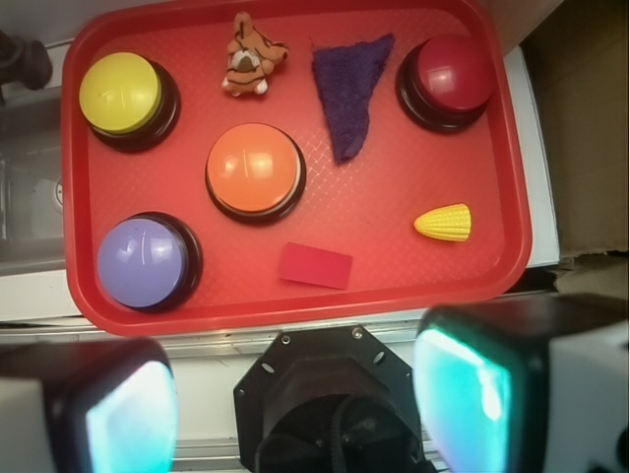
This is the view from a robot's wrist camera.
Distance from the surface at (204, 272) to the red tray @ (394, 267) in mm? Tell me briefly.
It comes to 170 millimeters.
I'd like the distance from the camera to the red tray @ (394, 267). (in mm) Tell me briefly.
292 millimeters.
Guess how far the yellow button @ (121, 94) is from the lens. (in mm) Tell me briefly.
Depth: 263 millimeters.
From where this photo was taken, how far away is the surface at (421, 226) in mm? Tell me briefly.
279 millimeters or so.
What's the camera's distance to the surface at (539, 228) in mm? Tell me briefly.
302 millimeters, roughly.
